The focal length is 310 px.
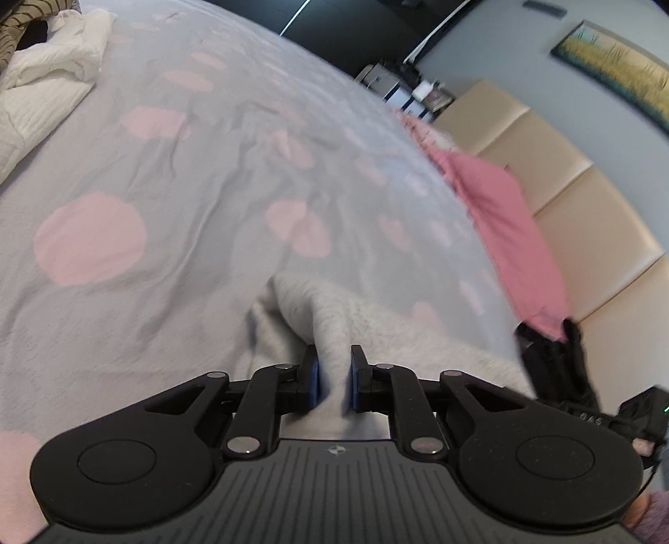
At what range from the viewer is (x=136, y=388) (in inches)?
4.67

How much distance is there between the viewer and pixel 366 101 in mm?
1049

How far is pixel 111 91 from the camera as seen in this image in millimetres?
210

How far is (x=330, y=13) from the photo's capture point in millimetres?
1627

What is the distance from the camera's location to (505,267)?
74.9 cm

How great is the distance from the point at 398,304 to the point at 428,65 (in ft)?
7.957

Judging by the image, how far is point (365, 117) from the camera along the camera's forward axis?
0.814m

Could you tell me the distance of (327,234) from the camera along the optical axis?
30.4 centimetres

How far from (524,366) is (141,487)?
58.3cm

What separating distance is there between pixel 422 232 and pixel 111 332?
1.532 ft

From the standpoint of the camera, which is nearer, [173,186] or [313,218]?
[173,186]

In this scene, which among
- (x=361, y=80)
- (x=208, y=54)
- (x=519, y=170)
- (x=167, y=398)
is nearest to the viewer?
(x=167, y=398)

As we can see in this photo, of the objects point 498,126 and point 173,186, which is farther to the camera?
point 498,126

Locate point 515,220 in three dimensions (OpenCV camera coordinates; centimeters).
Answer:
(55.9, -18.2, 85.9)

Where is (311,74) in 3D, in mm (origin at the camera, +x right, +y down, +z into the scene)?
(-79, -622, 805)

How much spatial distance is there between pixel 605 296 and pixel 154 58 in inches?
52.04

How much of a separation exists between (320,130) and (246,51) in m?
0.346

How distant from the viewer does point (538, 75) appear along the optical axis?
1183 millimetres

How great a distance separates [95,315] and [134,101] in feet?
0.771

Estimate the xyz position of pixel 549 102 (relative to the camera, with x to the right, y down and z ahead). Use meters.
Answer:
(1.074, -0.894, 1.125)

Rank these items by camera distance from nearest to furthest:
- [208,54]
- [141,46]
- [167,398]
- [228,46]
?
1. [167,398]
2. [141,46]
3. [208,54]
4. [228,46]

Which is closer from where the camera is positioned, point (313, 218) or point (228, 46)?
point (313, 218)

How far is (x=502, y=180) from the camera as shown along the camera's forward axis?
0.994 meters
